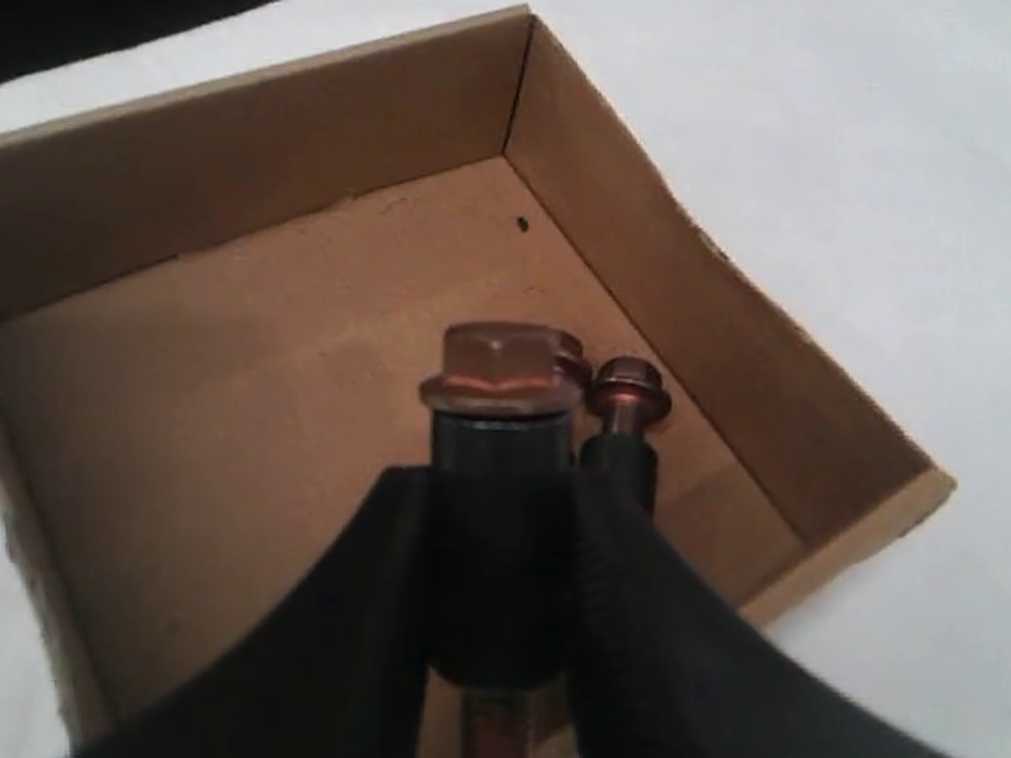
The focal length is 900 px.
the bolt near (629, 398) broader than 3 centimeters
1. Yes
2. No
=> 2
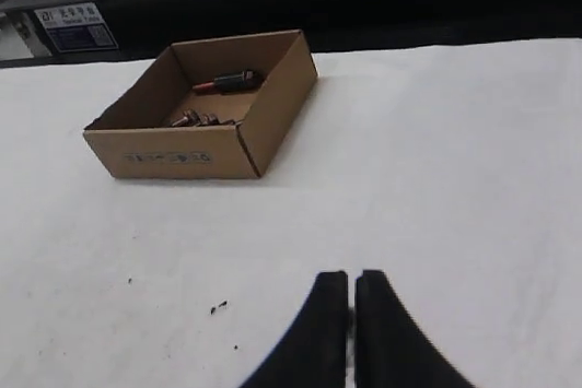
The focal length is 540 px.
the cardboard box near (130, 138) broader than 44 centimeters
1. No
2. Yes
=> 1
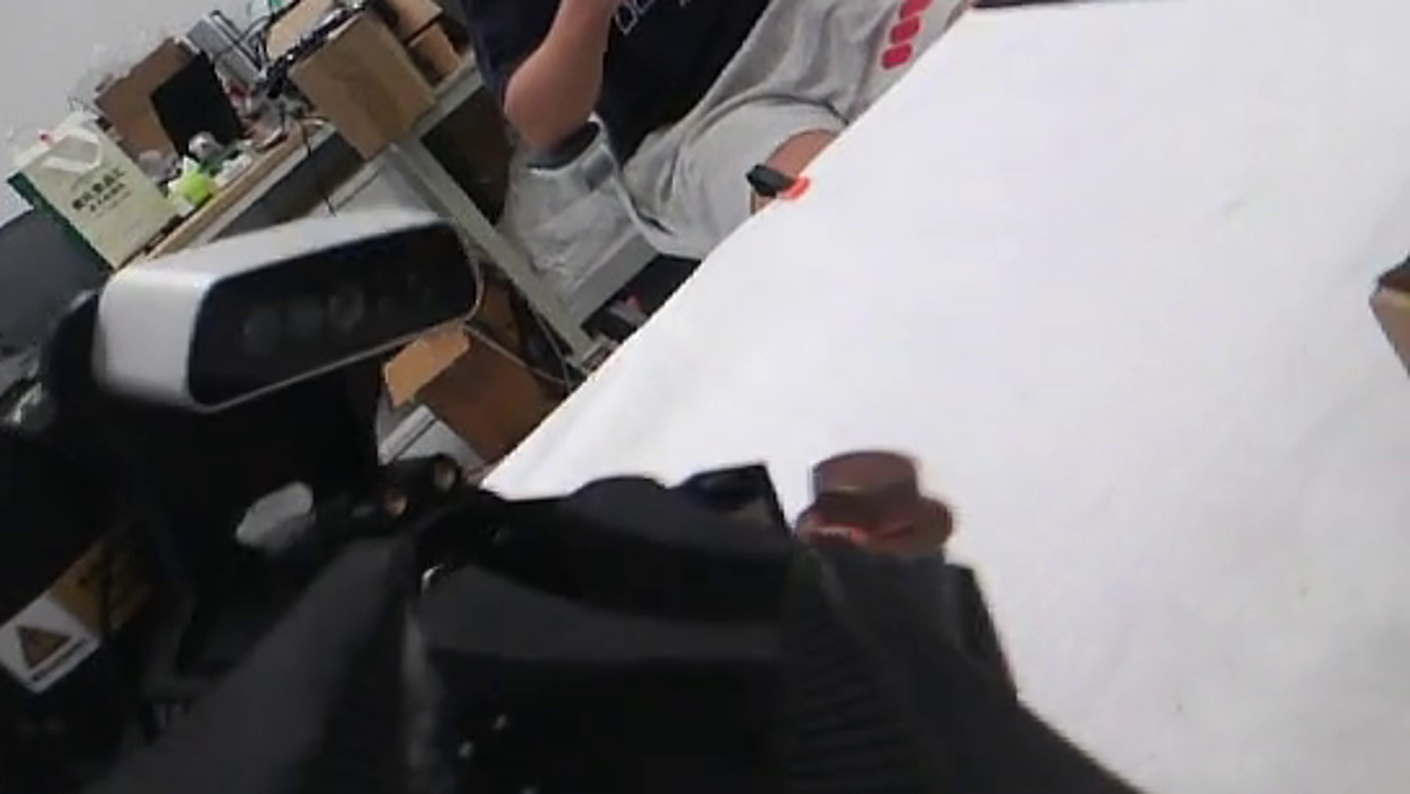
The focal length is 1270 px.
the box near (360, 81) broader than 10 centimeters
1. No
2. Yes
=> 2
